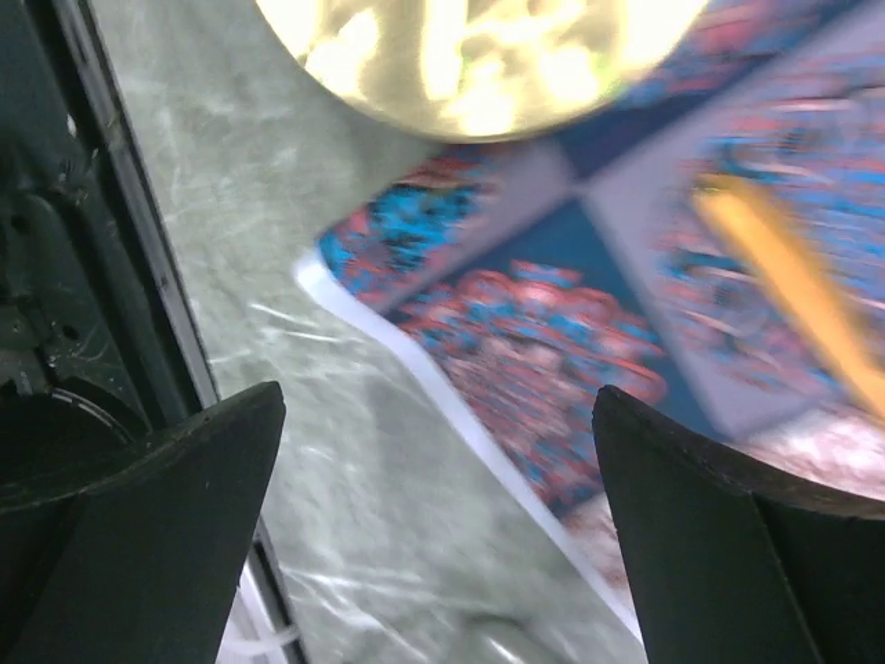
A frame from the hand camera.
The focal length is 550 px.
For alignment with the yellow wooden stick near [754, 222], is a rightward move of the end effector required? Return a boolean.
true
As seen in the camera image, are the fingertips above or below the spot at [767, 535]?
above
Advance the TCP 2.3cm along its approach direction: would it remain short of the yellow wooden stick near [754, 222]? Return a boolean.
true
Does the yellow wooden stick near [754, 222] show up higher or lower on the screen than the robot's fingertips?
higher
